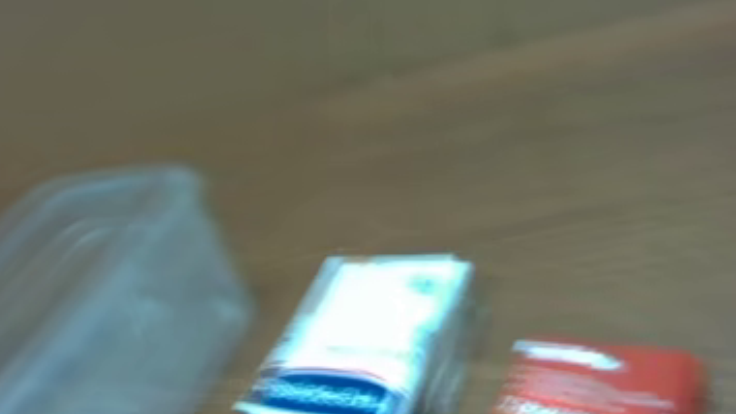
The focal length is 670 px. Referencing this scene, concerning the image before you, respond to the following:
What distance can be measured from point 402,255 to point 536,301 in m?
0.103

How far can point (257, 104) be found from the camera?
0.734 metres

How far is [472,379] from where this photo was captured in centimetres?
32.4

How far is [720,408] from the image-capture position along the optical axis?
26.4 centimetres

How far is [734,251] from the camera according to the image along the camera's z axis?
1.076 ft

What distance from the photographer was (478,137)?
1.668 ft

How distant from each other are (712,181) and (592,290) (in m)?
0.103

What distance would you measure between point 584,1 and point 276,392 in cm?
44.2

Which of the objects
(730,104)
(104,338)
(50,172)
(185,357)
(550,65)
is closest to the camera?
(104,338)

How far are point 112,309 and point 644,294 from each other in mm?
261

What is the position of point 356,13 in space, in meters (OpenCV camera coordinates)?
(-0.010, -0.180, 0.644)

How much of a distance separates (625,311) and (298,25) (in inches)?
17.89

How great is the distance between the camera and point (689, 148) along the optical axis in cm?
40.7

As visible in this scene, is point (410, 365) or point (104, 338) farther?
point (104, 338)

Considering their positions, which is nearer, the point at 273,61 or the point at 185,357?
the point at 185,357

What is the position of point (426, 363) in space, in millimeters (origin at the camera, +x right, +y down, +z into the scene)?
(27, 70, 298)

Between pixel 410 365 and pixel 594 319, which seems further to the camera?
pixel 594 319

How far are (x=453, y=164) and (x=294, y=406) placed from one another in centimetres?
24.8

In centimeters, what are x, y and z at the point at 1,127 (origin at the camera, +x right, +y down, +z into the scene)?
(-45.9, -9.8, 85.7)

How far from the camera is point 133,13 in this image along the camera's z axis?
0.709 m

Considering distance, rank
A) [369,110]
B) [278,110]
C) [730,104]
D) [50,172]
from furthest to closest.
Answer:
[50,172] → [278,110] → [369,110] → [730,104]

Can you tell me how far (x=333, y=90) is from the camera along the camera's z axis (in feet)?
2.266

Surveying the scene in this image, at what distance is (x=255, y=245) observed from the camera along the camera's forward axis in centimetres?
50.1
